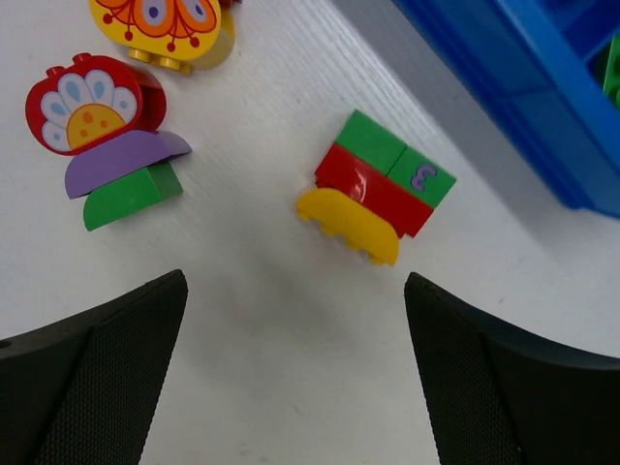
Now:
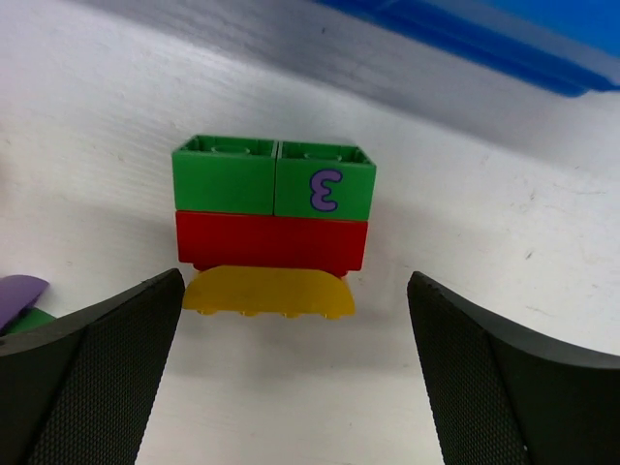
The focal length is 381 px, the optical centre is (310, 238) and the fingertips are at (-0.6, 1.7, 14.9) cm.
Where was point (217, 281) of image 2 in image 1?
[324, 199]
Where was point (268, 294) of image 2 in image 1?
[351, 223]
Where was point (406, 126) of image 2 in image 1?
[471, 175]
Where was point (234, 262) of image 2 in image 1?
[346, 191]
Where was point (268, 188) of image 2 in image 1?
[394, 159]
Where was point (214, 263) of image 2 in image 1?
[335, 185]
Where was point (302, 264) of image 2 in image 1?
[383, 215]
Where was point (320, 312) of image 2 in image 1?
[372, 253]
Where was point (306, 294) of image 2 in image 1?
[373, 235]
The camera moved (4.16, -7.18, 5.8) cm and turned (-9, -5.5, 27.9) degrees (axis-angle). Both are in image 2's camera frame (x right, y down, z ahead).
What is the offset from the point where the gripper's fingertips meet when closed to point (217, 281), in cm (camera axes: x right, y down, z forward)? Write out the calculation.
Same point in image 1: (324, 199)
Lens distortion: small
Without the rotation = (324, 199) rotated by (9, 5.5, -27.9) degrees = (325, 128)
Shift in y = 128 - 281 = -153 px
Pixels from centre = 128 - 238 = -110 px
Depth = (focal length * move down - pixels from centre * move ahead) / shift = (381 * (-7.18) - (-110) * 5.8) / (-153) = (-2735.58 - (-638)) / (-153) = -2097.58 / (-153) = 13.7 cm
Right of the camera = (x - centre x) * depth / focal length = (217 - 310) * 13.7 / 381 = -3.3 cm
Down from the camera = (y - centre y) * depth / focal length = (281 - 238) * 13.7 / 381 = 1.5 cm
Offset = (right, down, depth) - fingertips = (-3.3, 1.5, 13.7) - (-0.6, 1.7, 14.9) = (-2.7, -0.2, -1.2) cm
Would closing now pinch that exact spot? maybe
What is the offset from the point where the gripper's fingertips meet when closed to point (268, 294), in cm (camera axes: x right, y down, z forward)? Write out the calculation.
Same point in image 1: (351, 223)
Lens distortion: small
Without the rotation = (351, 223) rotated by (9, 5.5, -27.9) degrees = (361, 137)
Shift in y = 137 - 294 = -157 px
Pixels from centre = 137 - 238 = -101 px
Depth = (focal length * move down - pixels from centre * move ahead) / shift = (381 * (-7.18) - (-101) * 5.8) / (-157) = (-2735.58 - (-585.8)) / (-157) = -2149.78 / (-157) = 13.7 cm
Right of the camera = (x - centre x) * depth / focal length = (268 - 310) * 13.7 / 381 = -1.5 cm
Down from the camera = (y - centre y) * depth / focal length = (294 - 238) * 13.7 / 381 = 2.0 cm
Offset = (right, down, depth) - fingertips = (-1.5, 2.0, 13.7) - (-0.6, 1.7, 14.9) = (-0.9, 0.3, -1.2) cm
Would closing now pinch that exact spot? yes
